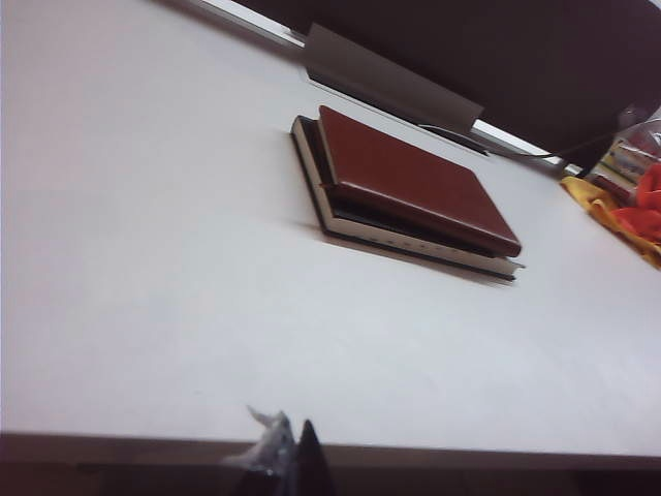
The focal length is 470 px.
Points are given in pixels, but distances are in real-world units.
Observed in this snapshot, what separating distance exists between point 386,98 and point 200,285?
611 mm

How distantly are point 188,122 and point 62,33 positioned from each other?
0.147 m

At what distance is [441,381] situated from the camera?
0.340 meters

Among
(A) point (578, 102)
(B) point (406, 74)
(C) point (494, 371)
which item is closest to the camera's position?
(C) point (494, 371)

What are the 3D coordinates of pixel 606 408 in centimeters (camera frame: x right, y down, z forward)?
(23.9, 14.2, 42.1)

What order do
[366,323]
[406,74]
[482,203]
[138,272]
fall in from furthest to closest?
[406,74] > [482,203] > [366,323] > [138,272]

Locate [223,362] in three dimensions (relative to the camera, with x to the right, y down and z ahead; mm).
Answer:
(-65, 63, 264)

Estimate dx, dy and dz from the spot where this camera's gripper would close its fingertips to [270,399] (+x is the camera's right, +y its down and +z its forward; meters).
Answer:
(-0.029, 0.045, 0.165)

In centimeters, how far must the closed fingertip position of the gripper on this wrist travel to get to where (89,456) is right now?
16.3

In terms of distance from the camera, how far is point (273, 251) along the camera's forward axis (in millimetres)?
356

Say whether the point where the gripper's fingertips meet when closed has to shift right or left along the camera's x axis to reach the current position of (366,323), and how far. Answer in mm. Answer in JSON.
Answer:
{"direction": "right", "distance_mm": 29}

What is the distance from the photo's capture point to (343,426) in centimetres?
27.1

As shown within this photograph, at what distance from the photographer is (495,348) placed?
0.405 m

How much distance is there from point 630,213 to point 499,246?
58.6 centimetres

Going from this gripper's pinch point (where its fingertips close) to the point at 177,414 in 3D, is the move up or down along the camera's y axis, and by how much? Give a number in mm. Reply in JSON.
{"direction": "down", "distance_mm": 43}

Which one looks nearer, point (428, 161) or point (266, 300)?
point (266, 300)

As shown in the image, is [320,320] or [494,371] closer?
[320,320]

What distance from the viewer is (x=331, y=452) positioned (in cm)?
25.7

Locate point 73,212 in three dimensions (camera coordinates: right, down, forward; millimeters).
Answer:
(-163, -23, 290)

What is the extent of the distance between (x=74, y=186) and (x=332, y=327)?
0.632ft

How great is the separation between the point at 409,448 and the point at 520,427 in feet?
0.359

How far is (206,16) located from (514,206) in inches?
20.85

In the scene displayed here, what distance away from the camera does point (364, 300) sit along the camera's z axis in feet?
1.201

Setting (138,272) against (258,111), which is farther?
(258,111)

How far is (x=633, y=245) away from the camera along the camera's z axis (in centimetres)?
88.5

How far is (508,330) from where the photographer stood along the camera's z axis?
0.439 metres

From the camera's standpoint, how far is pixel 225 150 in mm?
428
